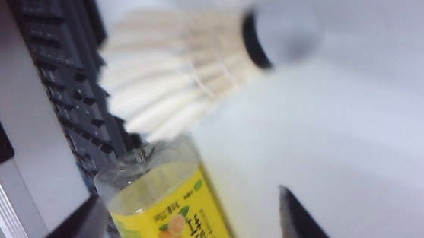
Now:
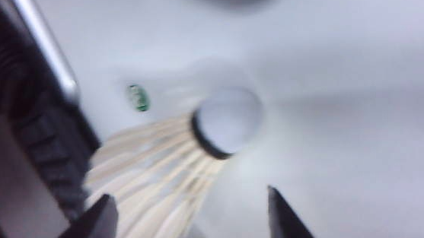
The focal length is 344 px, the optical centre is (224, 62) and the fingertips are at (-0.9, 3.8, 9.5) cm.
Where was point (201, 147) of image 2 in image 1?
[245, 50]
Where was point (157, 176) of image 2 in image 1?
[188, 66]
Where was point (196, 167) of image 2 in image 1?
[232, 69]
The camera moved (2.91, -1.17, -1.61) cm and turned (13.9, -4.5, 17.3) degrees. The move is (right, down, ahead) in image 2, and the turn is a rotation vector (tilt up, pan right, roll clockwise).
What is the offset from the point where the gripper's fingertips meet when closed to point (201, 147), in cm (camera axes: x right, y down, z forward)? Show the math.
Match in image 1: (245, 50)
Lens distortion: small
Without the rotation = (245, 50) rotated by (-13.9, 4.5, -17.3) degrees = (281, 123)
Shift in x = 281 − 201 = 80 px
Pixels from centre = 281 − 224 = 57 px
Depth = (focal length × move right − pixels from centre × move ahead) / shift = (344 × 2.91 − 57 × (-1.61)) / 80 = (1001.04 − (-91.77)) / 80 = 1092.81 / 80 = 13.7 cm
Right of the camera = (x − centre x) × depth / focal length = (201 − 224) × 13.7 / 344 = -0.9 cm
Down from the camera = (y − centre y) × depth / focal length = (147 − 62) × 13.7 / 344 = 3.4 cm
From the fingertips = (right, down, depth) − fingertips = (-0.9, 3.4, 13.7) − (-0.9, 3.8, 9.5) = (0.0, -0.4, 4.2) cm
If I closed now, would that point be between the fingertips? no
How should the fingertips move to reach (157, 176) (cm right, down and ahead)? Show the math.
Match in image 1: (188, 66)
Lens distortion: small
Without the rotation = (188, 66) rotated by (-13.9, 4.5, -17.3) degrees = (230, 157)
Shift in x = 230 − 157 = 73 px
Pixels from centre = 230 − 224 = 6 px
Depth = (focal length × move right − pixels from centre × move ahead) / shift = (344 × 2.91 − 6 × (-1.61)) / 73 = (1001.04 − (-9.66)) / 73 = 1010.7 / 73 = 13.8 cm
Right of the camera = (x − centre x) × depth / focal length = (157 − 224) × 13.8 / 344 = -2.7 cm
Down from the camera = (y − centre y) × depth / focal length = (176 − 62) × 13.8 / 344 = 4.6 cm
From the fingertips = (right, down, depth) − fingertips = (-2.7, 4.6, 13.8) − (-0.9, 3.8, 9.5) = (-1.8, 0.8, 4.3) cm
If I closed now, would that point be between the fingertips? no
